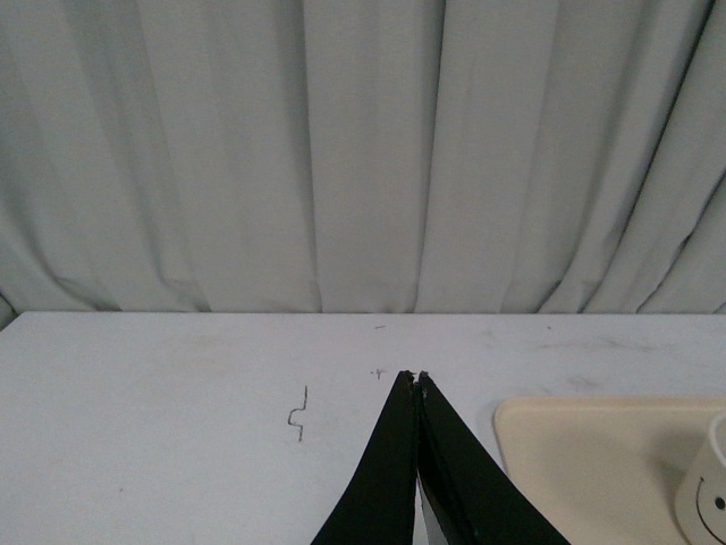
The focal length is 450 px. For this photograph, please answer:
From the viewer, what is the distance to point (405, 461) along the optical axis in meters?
0.072

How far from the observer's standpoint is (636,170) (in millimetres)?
462

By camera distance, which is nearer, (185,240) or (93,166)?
(93,166)

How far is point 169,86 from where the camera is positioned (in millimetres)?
399

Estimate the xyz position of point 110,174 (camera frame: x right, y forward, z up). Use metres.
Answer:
(-0.250, 0.446, 0.104)

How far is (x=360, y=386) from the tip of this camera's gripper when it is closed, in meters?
0.384

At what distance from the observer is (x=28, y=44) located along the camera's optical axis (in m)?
0.379

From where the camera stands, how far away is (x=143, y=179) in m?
0.461

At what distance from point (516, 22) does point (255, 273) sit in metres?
0.361

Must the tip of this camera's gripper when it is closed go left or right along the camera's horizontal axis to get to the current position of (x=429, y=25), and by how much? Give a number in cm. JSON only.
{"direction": "right", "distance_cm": 4.8}

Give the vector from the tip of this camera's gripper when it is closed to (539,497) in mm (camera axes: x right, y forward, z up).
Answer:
(134, 262, -155)

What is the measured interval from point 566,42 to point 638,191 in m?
0.185

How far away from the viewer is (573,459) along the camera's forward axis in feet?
1.294

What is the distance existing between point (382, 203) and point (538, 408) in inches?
10.07

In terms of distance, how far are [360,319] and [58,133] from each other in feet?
1.221

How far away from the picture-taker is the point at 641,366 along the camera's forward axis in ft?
1.633

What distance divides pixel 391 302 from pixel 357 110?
239 mm

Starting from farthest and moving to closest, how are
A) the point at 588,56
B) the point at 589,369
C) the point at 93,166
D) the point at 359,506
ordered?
the point at 589,369
the point at 93,166
the point at 588,56
the point at 359,506

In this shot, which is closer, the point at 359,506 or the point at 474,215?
the point at 359,506

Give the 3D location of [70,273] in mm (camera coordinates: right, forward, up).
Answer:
(-350, 538, 7)

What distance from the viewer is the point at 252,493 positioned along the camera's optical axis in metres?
0.371

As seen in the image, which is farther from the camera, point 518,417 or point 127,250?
point 127,250

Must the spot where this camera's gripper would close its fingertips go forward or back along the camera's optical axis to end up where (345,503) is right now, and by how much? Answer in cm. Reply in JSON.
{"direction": "back", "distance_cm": 3.8}

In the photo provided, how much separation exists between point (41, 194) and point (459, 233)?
447mm

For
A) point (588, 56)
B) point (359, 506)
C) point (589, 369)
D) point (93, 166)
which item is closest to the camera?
point (359, 506)

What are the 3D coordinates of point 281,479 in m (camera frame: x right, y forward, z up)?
(-0.068, 0.382, -0.170)

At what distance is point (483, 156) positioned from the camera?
0.436 metres
